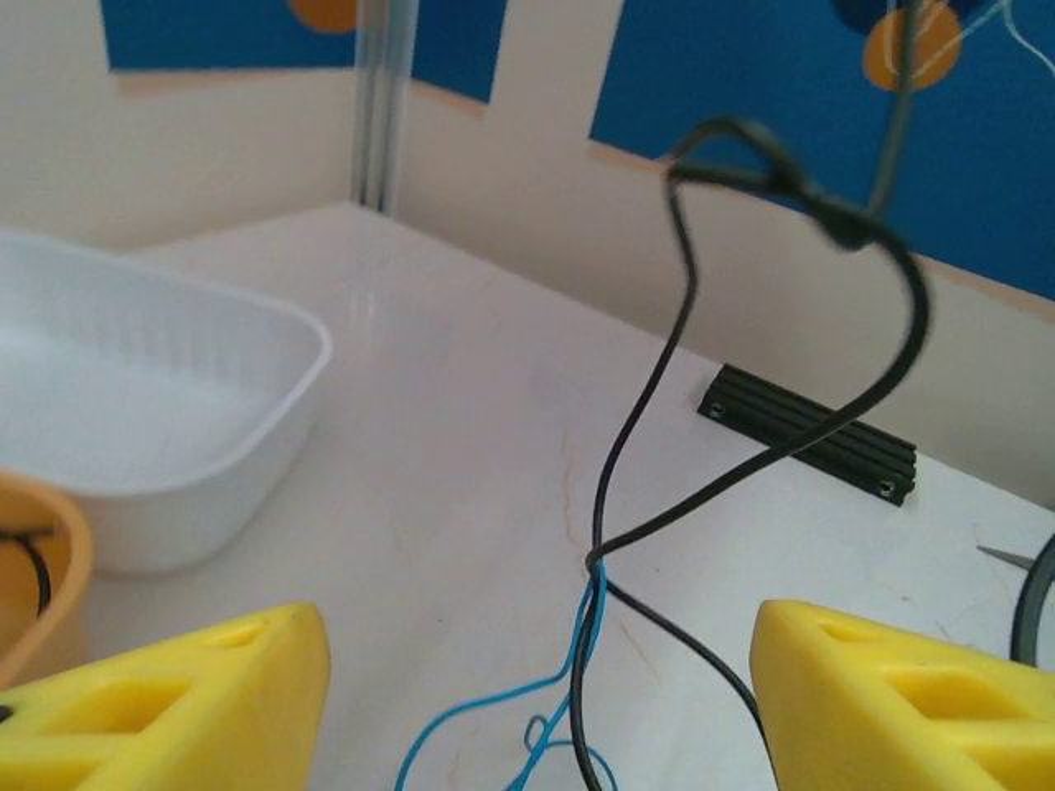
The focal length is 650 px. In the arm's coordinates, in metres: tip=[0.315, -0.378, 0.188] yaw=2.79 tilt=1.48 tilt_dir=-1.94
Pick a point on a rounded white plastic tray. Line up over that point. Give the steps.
Rounded white plastic tray: at (159, 388)
Spot straight below the gripper: below the picture
Gap right in the picture ≈ -0.193 m
Gap up in the picture ≈ 0.263 m
Picture right, in the arm's axes = (cos(yaw), sin(yaw)) = (cos(2.79), sin(2.79)) = (-0.939, 0.344)
Picture up, in the arm's axes = (-sin(yaw), cos(yaw)) = (-0.344, -0.939)
Move = gap right × picture right + gap up × picture up = -0.193 × (-0.939, 0.344) + 0.263 × (-0.344, -0.939) = (0.091, -0.313) m
Goal = tip + move = (0.315, -0.378) + (0.091, -0.313) = (0.406, -0.691) m
Length of the move = √(0.091² + (-0.313)²) = 0.326 m
Already lined up (within 0.02 m)? 0.326 ≥ 0.02, so no
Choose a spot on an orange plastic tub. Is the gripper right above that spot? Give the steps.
Orange plastic tub: at (42, 643)
Spot straight below the gripper: below the picture
Gap right in the picture ≈ -0.124 m
Gap up in the picture ≈ 0.058 m
Picture right, in the arm's axes = (cos(yaw), sin(yaw)) = (cos(2.79), sin(2.79)) = (-0.939, 0.344)
Picture up, in the arm's axes = (-sin(yaw), cos(yaw)) = (-0.344, -0.939)
Move = gap right × picture right + gap up × picture up = -0.124 × (-0.939, 0.344) + 0.058 × (-0.344, -0.939) = (0.096, -0.097) m
Goal = tip + move = (0.315, -0.378) + (0.096, -0.097) = (0.411, -0.475) m
Length of the move = √(0.096² + (-0.097)²) = 0.136 m
Lined up (within 0.02 m)? 0.136 ≥ 0.02, so no
